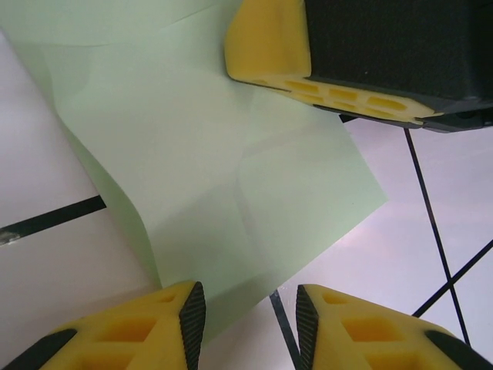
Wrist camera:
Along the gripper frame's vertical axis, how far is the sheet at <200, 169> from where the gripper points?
Shift 3.3 cm up.
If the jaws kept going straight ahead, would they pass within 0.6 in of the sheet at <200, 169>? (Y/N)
N
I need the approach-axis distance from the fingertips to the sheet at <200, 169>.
Around 2.3 cm forward.
